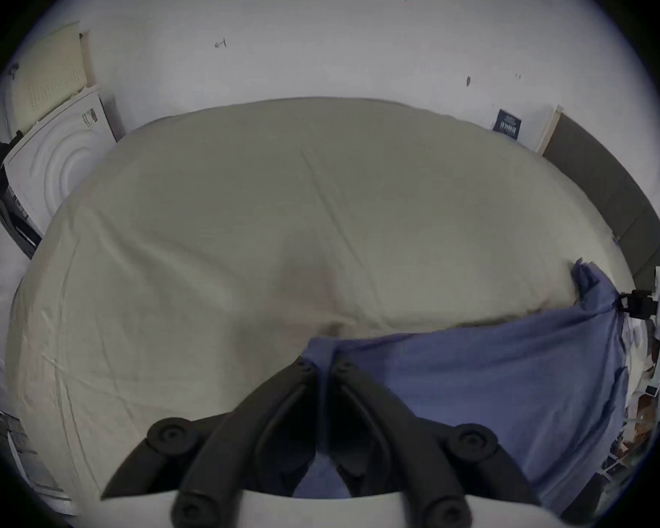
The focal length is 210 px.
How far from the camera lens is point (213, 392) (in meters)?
0.12

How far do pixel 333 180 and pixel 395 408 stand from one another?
0.25 m

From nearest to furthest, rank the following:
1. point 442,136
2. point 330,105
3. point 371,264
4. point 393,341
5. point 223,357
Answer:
point 223,357 → point 393,341 → point 371,264 → point 442,136 → point 330,105

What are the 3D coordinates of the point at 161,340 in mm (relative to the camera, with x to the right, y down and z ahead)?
(-140, 64, 130)

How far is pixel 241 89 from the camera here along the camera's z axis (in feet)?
1.90

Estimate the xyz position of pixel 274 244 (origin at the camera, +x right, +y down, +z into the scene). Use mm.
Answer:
(-51, -18, 189)

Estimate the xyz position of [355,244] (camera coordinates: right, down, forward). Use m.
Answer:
(0.024, -0.018, 0.194)

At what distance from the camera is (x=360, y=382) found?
78 mm

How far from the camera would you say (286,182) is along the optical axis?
245 mm

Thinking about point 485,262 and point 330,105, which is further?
point 330,105

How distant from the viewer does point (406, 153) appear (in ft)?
1.06

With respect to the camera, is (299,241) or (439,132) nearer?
(299,241)

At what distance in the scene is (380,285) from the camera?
17.2 cm

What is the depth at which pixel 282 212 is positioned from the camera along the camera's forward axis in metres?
0.21

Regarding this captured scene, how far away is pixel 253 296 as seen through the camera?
0.523 feet

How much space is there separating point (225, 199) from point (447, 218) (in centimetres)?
26.9

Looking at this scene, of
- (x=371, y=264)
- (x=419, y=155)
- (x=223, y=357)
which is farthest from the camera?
(x=419, y=155)

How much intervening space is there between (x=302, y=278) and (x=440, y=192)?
0.752 ft

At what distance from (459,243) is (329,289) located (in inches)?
6.15

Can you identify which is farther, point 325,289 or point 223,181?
point 223,181

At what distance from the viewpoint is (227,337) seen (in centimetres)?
14.0

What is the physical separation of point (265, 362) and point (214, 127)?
537 millimetres

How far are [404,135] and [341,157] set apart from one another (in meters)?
0.20
